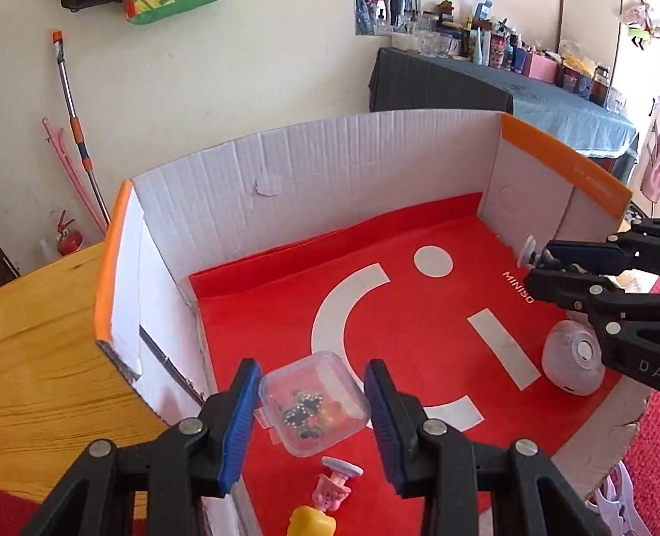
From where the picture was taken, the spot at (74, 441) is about 5.4 in away.
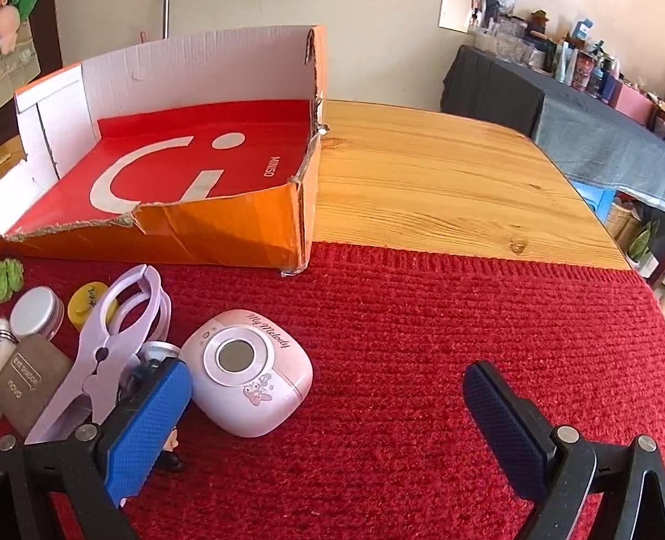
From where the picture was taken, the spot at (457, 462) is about 4.2 in away.
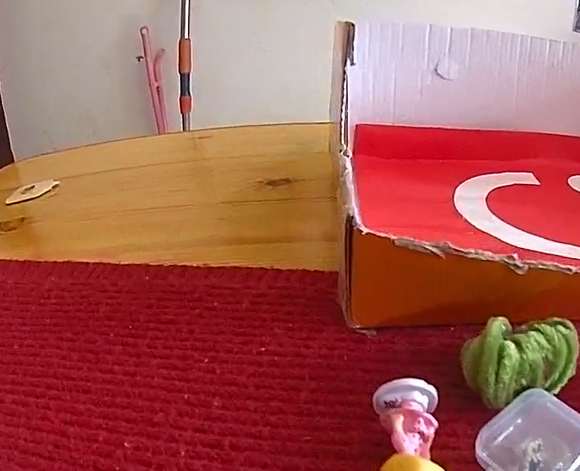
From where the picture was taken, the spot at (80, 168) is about 17.4 in away.
